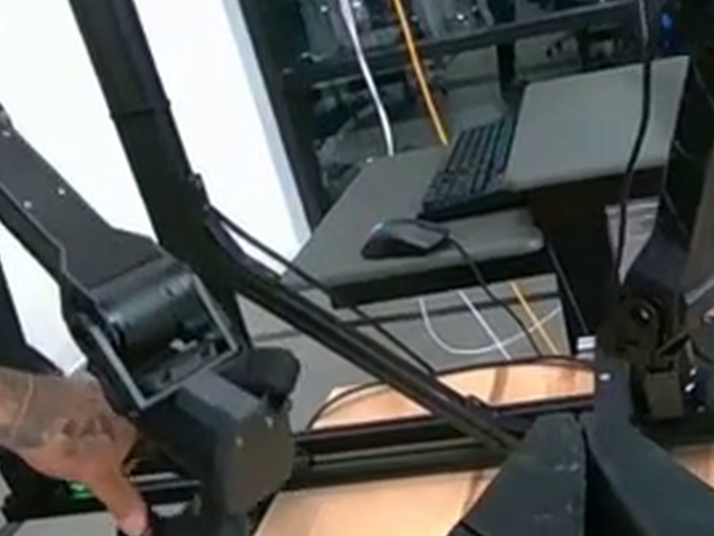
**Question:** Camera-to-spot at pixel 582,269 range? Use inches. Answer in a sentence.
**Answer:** The depth of the spot at pixel 582,269 is 41.1 inches.

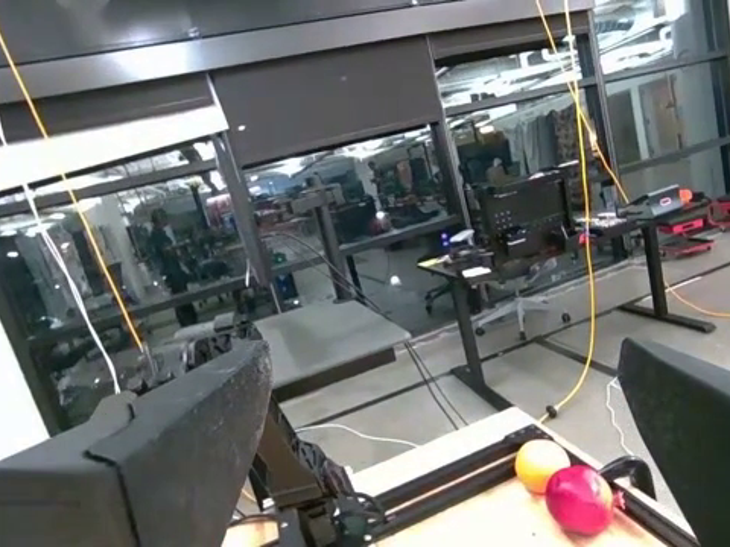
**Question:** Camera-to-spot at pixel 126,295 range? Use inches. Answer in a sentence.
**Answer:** The depth of the spot at pixel 126,295 is 139.3 inches.

